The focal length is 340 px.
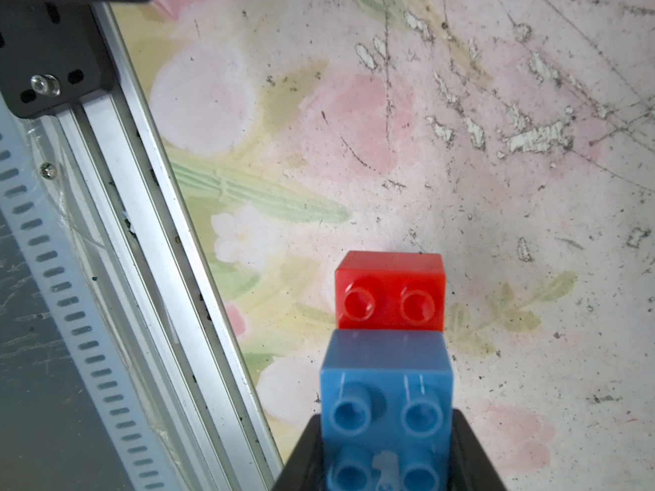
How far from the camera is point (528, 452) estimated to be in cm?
21.6

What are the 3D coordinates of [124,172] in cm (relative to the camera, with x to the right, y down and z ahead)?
(-13.0, -4.5, 24.3)

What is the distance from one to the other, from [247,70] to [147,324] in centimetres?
18.0

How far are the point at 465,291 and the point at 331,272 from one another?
3.42 inches

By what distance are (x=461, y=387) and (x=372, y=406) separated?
6.65 inches

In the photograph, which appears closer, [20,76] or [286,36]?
[286,36]

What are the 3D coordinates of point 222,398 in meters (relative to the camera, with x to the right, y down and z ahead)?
(-0.075, 0.107, 0.269)

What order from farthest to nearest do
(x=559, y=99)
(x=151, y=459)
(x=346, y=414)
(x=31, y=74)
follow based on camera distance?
(x=151, y=459), (x=31, y=74), (x=559, y=99), (x=346, y=414)

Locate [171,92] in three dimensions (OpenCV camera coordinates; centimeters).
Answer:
(-9.2, -8.7, 22.1)

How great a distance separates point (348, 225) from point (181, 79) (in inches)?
5.08

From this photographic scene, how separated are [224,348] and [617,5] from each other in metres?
0.31

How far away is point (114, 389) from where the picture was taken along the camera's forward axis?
0.944ft

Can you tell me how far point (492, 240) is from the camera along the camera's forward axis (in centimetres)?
19.0

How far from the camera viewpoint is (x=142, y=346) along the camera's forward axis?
0.27 metres

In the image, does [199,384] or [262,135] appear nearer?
[262,135]

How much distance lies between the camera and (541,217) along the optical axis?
17.9 cm

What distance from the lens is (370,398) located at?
79 mm

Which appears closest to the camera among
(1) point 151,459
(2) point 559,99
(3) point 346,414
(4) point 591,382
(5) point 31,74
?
(3) point 346,414

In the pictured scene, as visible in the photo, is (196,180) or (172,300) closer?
(196,180)

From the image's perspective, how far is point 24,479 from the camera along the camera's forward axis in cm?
33.5

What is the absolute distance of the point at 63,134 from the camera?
24.5 cm

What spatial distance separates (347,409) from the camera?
0.08 meters

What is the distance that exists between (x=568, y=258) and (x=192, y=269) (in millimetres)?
244
